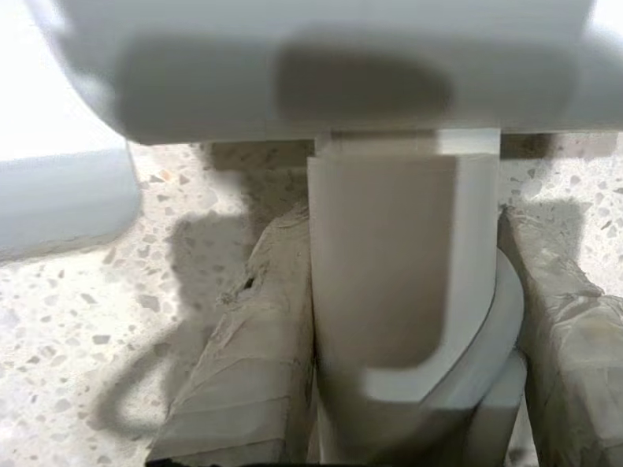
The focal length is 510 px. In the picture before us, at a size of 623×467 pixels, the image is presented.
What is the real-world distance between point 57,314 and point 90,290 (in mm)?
11

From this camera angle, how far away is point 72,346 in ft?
0.506

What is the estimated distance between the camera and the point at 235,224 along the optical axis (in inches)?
5.95

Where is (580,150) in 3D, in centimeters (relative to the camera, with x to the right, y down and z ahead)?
(7.9, -2.4, 14.1)

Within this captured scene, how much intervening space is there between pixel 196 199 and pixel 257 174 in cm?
1.9

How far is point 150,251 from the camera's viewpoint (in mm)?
153

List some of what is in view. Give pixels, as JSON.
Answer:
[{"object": "barrel", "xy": [335, 46]}]

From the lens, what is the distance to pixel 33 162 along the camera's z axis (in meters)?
0.143

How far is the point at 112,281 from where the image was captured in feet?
0.502

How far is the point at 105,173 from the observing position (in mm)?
145

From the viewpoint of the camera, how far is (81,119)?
0.141 m

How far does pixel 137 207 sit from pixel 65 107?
31 mm

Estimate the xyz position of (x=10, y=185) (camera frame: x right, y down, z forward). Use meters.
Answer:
(-0.079, -0.012, 0.144)

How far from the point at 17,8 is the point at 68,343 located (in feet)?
0.292

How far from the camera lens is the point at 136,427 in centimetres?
16.1
